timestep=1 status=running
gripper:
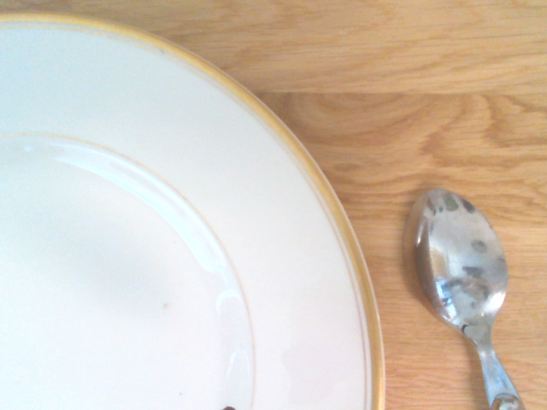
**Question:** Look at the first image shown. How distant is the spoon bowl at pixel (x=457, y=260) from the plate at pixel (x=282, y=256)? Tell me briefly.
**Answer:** It's about 0.062 m.

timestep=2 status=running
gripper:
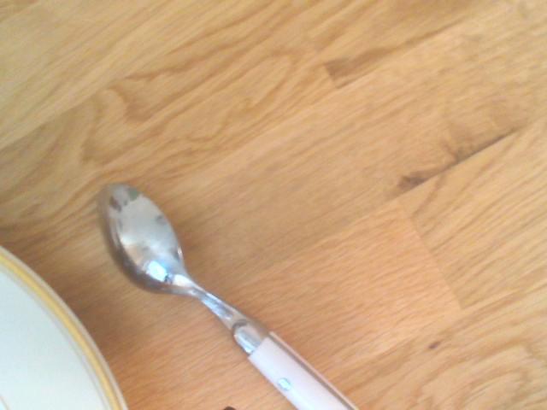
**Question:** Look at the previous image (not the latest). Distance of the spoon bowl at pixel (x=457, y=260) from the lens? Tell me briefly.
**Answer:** Depth: 0.183 m.

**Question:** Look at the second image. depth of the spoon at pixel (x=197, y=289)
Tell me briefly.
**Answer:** It's about 0.198 m away.

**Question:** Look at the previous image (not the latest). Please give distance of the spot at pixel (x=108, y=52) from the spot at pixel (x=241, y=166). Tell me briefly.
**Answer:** My estimate is 0.061 m.

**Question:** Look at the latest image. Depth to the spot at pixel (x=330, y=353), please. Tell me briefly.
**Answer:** Roughly 0.201 m from the viewpoint.

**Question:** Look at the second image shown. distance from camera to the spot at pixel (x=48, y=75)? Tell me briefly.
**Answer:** It's roughly 0.219 m from the lens.

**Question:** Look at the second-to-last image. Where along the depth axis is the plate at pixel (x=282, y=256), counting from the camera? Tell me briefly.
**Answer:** Its depth is about 0.178 m.

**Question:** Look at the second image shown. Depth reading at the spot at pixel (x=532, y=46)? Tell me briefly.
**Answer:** Roughly 0.204 m from the viewpoint.

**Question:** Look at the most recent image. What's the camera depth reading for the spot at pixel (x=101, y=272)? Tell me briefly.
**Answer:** Depth: 0.211 m.

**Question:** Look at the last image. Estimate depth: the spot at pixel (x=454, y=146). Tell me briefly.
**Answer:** Close to 0.203 m.

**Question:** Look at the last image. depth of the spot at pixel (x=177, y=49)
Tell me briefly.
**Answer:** It's roughly 0.216 m from the lens.

